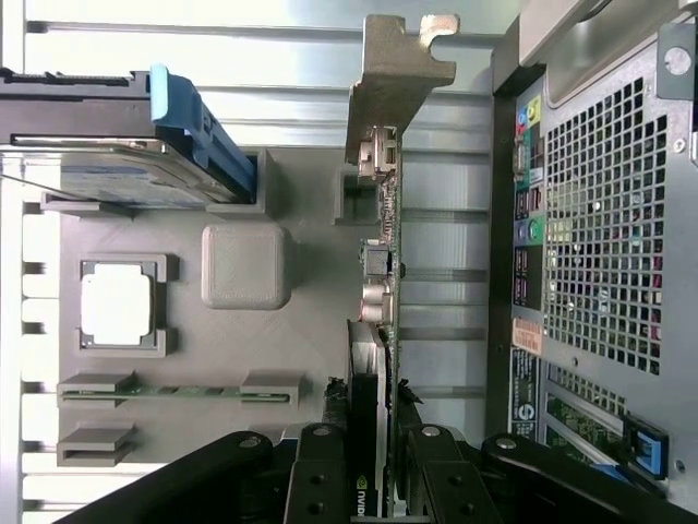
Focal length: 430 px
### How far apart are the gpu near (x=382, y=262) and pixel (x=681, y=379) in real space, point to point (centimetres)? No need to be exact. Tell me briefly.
Measured in 3D, the distance from the gpu near (x=382, y=262) to pixel (x=681, y=379) is 11 centimetres.

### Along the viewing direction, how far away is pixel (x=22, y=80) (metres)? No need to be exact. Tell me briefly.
The range from the camera to pixel (x=22, y=80) is 0.13 metres.

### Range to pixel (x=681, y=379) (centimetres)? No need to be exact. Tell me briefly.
From where the picture was taken, pixel (x=681, y=379) is about 14 centimetres away.

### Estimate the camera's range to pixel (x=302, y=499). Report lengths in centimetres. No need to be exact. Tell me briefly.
Pixel (x=302, y=499) lies at roughly 8 centimetres from the camera.

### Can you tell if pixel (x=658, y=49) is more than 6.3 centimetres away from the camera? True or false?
true

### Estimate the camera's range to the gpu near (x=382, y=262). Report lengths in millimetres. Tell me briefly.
Seen from the camera, the gpu near (x=382, y=262) lies at a depth of 141 millimetres.

